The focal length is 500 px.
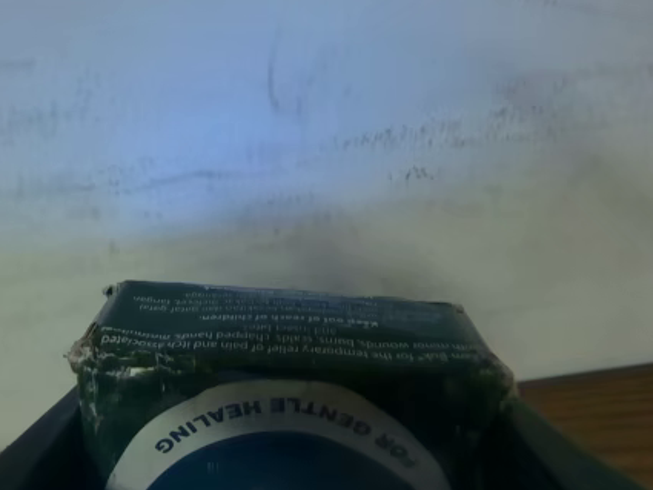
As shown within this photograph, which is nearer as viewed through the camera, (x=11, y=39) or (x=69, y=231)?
(x=11, y=39)

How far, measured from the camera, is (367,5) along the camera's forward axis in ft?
0.411

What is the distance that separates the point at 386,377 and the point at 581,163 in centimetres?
13.3

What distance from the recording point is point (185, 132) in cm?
13.7

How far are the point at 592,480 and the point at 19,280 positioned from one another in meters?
0.167

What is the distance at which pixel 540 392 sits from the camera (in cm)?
26.0

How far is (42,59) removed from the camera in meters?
0.116

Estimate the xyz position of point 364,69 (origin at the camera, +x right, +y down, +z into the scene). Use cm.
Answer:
(1.0, -4.8, 13.6)

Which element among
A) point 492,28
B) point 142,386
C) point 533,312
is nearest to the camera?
point 142,386

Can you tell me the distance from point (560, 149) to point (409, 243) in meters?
0.056

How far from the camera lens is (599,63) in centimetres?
15.1

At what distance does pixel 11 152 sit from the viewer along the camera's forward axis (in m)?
0.129

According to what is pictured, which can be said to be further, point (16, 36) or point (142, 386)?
point (16, 36)

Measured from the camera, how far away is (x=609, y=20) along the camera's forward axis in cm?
14.2

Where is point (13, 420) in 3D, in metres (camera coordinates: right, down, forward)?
(-0.139, 0.078, 0.207)

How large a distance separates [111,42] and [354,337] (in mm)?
95

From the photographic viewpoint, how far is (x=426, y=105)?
14.8cm

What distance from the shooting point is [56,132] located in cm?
12.9

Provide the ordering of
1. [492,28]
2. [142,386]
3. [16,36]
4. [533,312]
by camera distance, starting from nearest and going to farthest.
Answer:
[142,386] < [16,36] < [492,28] < [533,312]

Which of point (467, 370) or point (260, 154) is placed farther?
point (260, 154)

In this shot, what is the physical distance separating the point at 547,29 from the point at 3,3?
0.455 ft

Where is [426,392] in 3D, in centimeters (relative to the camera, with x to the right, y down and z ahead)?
(1.4, 2.1, 7.5)

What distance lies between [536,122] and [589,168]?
0.101 feet
